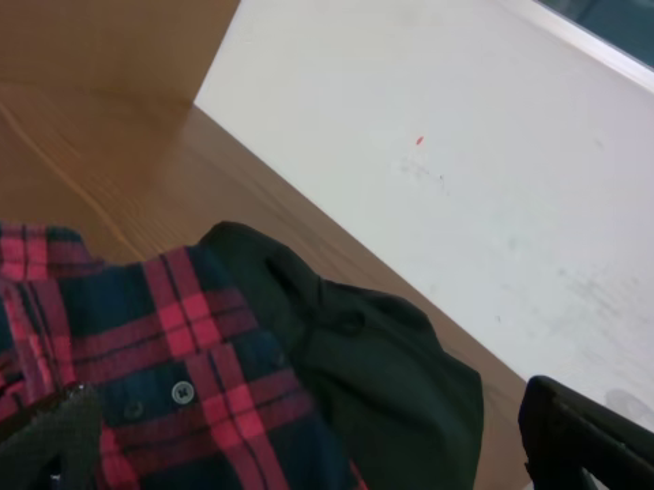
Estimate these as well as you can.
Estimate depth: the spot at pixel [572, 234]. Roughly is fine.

0.54 metres

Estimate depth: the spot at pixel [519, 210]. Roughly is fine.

0.56 metres

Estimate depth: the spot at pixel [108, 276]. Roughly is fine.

0.24 metres

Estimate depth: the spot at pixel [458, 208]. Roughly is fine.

0.59 metres

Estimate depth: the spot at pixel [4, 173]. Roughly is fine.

0.34 metres

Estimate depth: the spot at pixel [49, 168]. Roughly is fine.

0.38 metres

